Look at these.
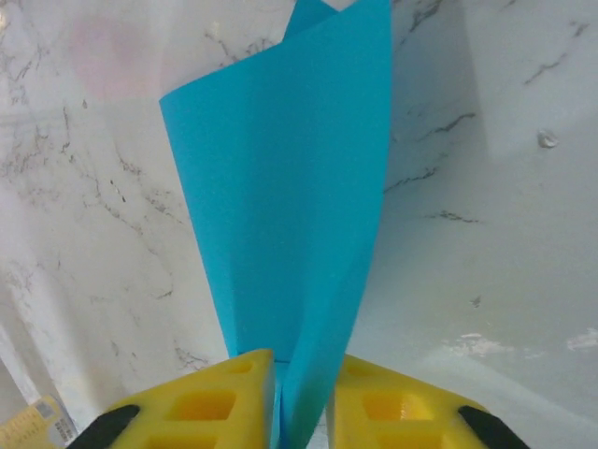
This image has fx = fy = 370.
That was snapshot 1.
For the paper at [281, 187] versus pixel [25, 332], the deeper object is pixel [25, 332].
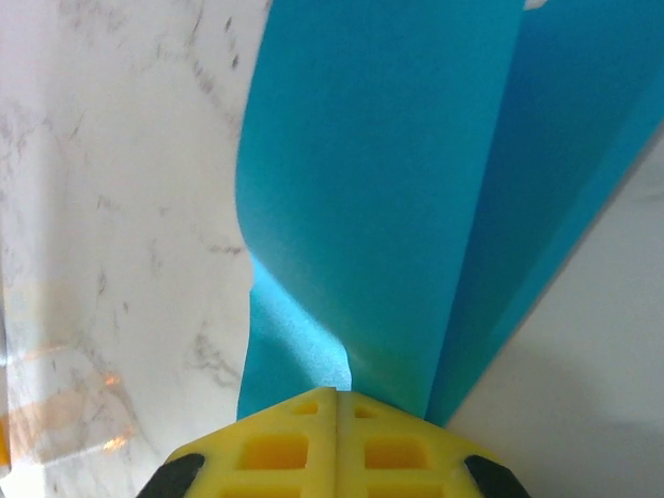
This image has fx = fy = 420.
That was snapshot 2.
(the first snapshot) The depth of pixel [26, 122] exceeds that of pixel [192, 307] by 0.03 m.
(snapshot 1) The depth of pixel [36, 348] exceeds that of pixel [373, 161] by 0.31 m.
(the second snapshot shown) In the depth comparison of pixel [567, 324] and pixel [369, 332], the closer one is pixel [567, 324].
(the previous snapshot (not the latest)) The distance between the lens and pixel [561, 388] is 0.09 m.
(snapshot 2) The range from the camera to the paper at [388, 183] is 0.08 m.
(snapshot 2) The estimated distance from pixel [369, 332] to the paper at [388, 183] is 0.03 m.
